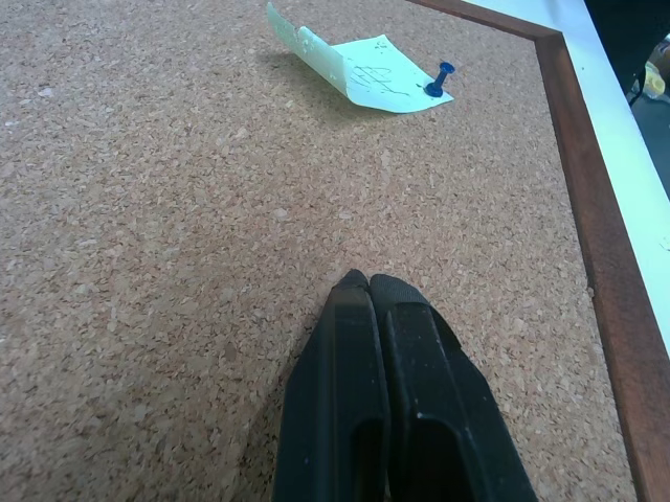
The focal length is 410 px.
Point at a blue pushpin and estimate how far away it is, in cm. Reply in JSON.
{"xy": [437, 87], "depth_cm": 17.0}
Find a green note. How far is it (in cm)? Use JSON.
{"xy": [361, 71], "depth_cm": 17.2}
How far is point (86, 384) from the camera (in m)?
0.081
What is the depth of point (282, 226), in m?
0.114
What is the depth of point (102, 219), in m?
0.104
